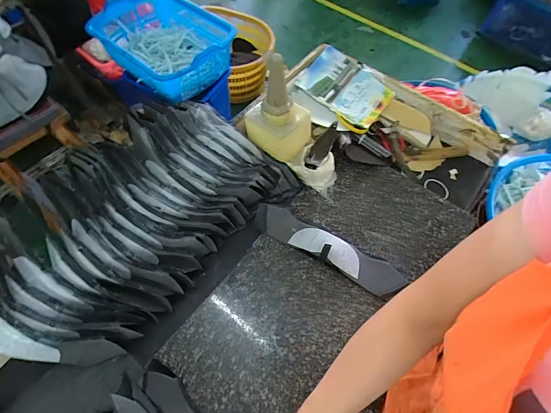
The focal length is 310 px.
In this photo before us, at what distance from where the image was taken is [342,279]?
0.611m

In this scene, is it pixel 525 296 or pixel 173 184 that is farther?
pixel 173 184

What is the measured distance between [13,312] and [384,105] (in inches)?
31.61

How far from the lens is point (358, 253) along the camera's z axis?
0.623m

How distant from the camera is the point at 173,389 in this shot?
0.510m

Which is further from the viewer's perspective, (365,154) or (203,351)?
(365,154)

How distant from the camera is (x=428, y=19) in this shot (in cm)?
157.5

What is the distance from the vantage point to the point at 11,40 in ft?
3.058

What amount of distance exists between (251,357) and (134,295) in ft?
0.760

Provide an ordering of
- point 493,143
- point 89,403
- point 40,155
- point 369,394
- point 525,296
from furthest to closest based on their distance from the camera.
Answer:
point 40,155 > point 493,143 > point 89,403 > point 369,394 > point 525,296

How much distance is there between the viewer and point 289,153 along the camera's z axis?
686mm

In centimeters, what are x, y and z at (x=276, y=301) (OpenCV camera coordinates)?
(0.2, 18.0, 59.4)

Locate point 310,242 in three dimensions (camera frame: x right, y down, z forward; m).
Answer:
(0.068, 0.071, 0.610)

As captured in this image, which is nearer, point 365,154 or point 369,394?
point 369,394

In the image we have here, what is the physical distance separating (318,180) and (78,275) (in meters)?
0.488

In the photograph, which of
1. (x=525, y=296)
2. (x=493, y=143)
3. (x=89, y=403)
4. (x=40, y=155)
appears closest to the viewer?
(x=525, y=296)

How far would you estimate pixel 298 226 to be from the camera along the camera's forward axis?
66.2 cm

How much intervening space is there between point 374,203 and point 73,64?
1604 millimetres

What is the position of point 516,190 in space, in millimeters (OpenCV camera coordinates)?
(682, -46, 887)

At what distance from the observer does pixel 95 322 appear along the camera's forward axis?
1.658ft

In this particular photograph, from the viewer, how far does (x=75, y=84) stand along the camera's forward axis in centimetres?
155.5

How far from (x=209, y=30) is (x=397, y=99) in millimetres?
835

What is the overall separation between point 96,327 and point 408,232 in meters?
0.602
